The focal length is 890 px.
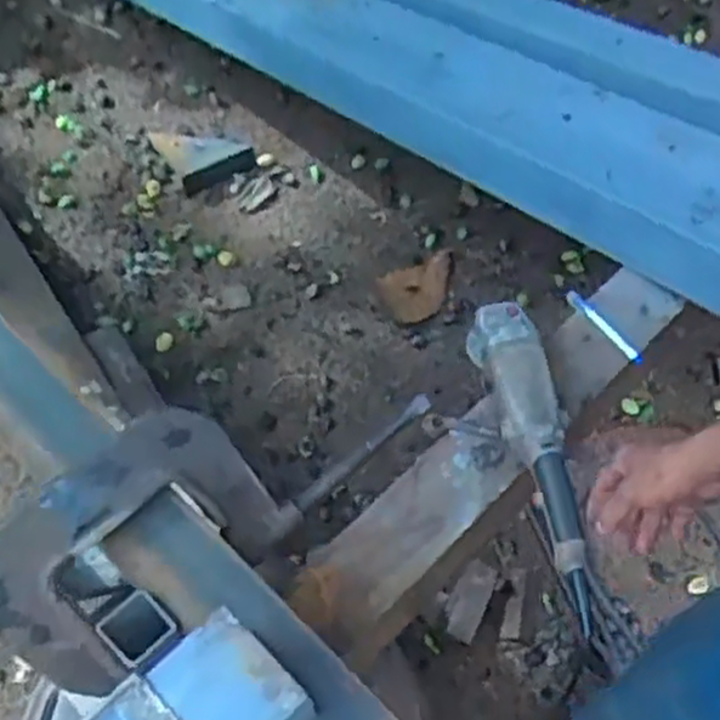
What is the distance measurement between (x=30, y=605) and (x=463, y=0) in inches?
47.14

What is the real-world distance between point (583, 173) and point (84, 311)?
959 mm

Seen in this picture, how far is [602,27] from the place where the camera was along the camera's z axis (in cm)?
137.3

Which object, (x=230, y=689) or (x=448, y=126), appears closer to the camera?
(x=230, y=689)

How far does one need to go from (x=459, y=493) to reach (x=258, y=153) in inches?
43.57

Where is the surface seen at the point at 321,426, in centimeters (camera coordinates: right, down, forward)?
(-6.5, 11.7, 155.5)

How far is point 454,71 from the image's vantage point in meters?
1.34

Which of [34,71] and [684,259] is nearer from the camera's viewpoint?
[684,259]

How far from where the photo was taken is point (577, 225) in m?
1.17

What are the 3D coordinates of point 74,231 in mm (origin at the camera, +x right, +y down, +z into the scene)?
(-553, -250, 1801)

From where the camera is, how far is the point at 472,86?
128.6 cm

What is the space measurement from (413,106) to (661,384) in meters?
0.69

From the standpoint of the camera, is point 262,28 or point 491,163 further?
point 262,28

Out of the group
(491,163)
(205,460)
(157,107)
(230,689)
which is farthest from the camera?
(157,107)

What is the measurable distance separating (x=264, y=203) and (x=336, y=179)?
6.31 inches

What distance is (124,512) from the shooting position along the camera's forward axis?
803 millimetres

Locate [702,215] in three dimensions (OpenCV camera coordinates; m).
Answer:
(0.410, -0.173, 1.038)

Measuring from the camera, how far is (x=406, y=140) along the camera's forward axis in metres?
1.35

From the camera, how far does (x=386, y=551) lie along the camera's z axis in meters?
0.96

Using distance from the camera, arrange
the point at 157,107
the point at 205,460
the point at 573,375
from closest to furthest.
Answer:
the point at 205,460 < the point at 573,375 < the point at 157,107

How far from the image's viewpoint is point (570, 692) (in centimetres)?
132.7

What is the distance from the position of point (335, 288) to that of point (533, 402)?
2.556ft

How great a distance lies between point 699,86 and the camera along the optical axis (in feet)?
3.95
